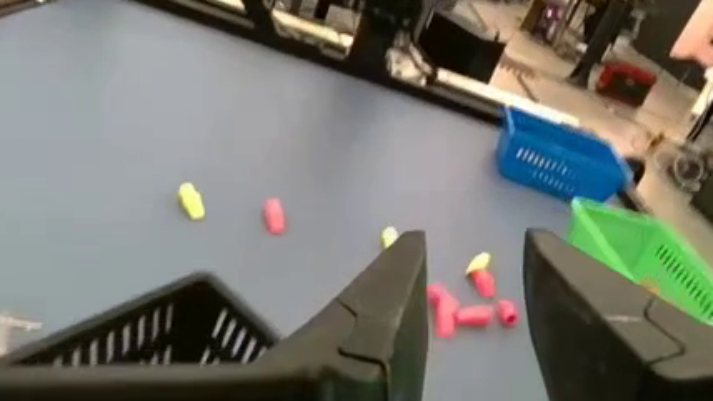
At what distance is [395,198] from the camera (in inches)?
18.98

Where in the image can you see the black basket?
[137, 355]

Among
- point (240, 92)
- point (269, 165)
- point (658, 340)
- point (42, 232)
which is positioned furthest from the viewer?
point (240, 92)

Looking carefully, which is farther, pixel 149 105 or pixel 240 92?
pixel 240 92

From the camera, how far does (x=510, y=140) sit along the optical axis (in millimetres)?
609

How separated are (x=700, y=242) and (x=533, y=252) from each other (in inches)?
123.00

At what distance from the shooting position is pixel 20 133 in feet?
1.295

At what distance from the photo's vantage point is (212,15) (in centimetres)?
72.5

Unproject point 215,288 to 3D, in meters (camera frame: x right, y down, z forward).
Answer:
(-0.065, 0.041, 0.267)

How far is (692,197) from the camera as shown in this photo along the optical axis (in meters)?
3.232

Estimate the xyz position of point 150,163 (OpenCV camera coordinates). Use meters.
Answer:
(-0.147, -0.027, 0.410)

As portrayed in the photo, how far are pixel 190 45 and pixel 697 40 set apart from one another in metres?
3.830

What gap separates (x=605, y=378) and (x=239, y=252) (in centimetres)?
31.4

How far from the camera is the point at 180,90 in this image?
525mm

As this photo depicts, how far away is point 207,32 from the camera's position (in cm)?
70.3

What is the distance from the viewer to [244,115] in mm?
524

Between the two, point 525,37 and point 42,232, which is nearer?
point 42,232

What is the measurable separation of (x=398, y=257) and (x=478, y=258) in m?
0.356
